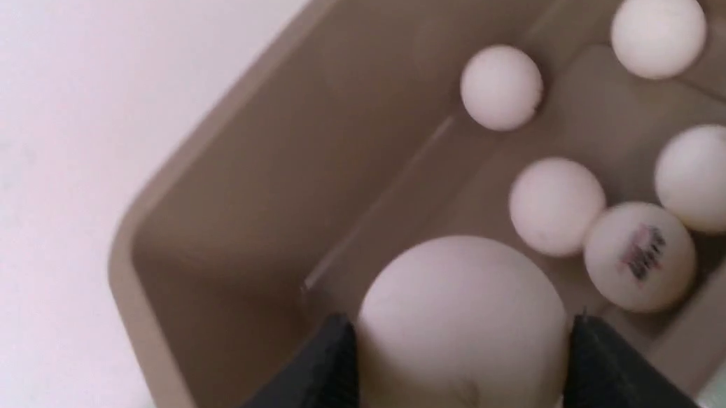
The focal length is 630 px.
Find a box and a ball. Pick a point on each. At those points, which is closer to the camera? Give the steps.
Box: at (337, 166), depth ≈ 32.5 cm
Ball: at (462, 318), depth ≈ 10.2 cm
Depths: 10.2 < 32.5
Answer: ball
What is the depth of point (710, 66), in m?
0.287
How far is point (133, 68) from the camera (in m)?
0.288
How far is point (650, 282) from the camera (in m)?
0.228
